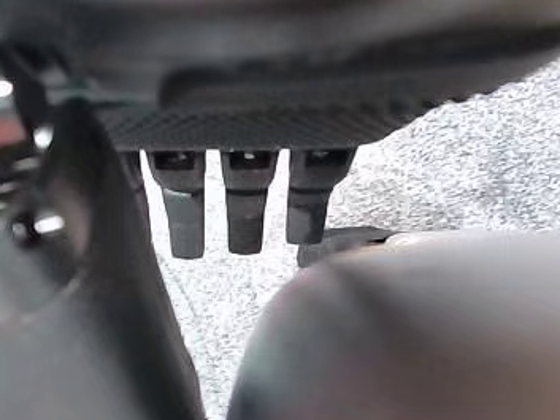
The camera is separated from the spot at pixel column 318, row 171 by 12.9 centimetres.
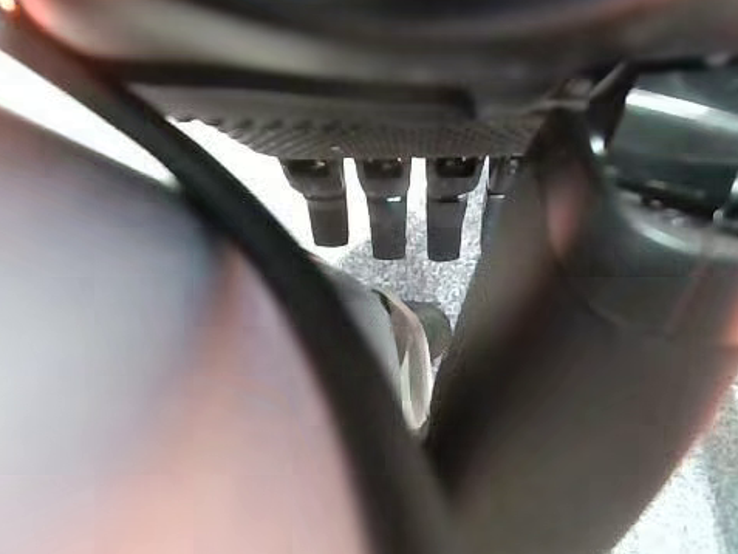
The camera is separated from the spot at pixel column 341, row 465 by 6.9 centimetres.
